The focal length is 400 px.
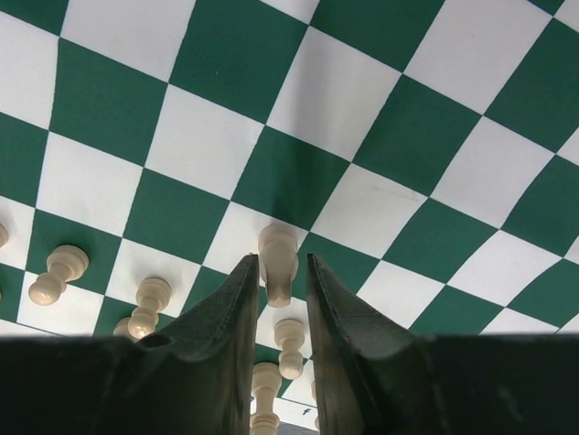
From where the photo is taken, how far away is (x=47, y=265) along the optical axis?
0.170 m

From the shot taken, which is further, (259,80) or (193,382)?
(259,80)

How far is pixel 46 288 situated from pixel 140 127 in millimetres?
75

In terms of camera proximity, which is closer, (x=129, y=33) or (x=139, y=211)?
(x=129, y=33)

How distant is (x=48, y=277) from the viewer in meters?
0.160

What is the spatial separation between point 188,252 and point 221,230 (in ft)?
0.065

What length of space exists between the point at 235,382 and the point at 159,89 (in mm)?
110

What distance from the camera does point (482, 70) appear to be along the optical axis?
14.0 cm

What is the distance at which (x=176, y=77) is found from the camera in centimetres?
13.9

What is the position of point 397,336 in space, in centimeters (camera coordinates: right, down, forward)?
(2.0, 2.2, 7.4)

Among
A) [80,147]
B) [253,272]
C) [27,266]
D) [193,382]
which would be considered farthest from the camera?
[27,266]

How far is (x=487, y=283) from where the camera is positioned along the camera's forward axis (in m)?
0.190

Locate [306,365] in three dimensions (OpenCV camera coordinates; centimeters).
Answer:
(1.0, 8.2, 21.7)

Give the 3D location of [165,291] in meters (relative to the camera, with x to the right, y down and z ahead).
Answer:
(-0.058, 0.035, 0.184)

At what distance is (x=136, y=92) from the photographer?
0.142 meters

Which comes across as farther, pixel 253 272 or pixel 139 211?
pixel 139 211

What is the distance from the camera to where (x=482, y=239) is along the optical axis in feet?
0.579

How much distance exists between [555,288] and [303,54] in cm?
16.5

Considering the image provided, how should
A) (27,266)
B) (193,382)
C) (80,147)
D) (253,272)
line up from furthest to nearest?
1. (27,266)
2. (80,147)
3. (253,272)
4. (193,382)

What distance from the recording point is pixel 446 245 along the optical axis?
7.02 inches

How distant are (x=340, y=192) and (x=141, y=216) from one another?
0.085m

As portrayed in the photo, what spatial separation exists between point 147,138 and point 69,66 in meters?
0.035

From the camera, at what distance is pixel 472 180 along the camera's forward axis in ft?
0.531
